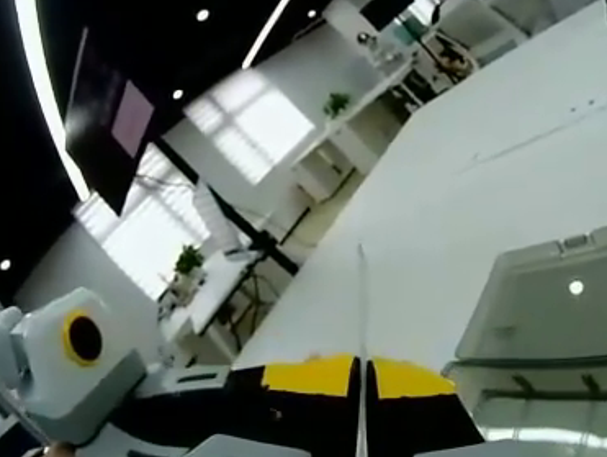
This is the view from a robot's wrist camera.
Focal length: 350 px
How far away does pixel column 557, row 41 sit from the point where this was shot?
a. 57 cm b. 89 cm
a.
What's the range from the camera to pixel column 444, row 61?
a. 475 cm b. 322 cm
b.
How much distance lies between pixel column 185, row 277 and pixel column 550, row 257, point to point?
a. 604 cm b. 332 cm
b.
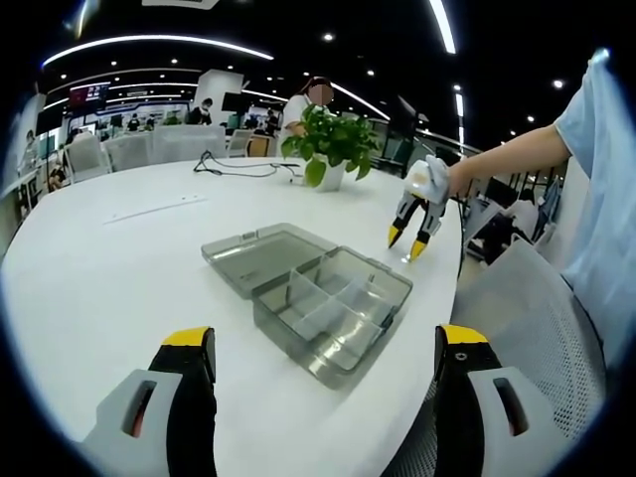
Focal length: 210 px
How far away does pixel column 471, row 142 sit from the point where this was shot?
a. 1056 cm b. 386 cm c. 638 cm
b.
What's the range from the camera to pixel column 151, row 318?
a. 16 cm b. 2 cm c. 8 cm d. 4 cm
a.
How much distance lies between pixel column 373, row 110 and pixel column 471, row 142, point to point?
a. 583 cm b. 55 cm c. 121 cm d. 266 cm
d.
